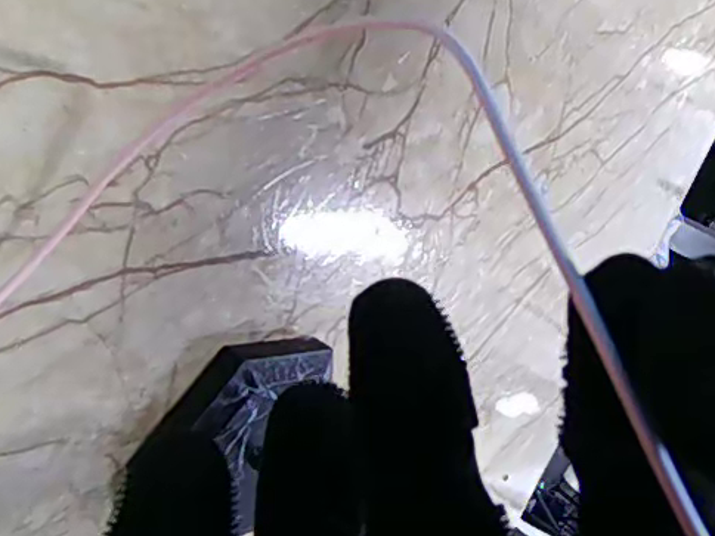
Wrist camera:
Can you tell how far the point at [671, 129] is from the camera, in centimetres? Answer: Approximately 59 cm.
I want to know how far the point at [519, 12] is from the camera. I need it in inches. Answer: That's 13 in.
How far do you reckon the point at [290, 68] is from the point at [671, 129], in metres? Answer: approx 0.43 m
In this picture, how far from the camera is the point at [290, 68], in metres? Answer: Its depth is about 0.25 m.
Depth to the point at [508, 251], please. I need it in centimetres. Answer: It's roughly 46 cm from the lens.
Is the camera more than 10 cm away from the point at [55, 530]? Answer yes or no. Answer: yes
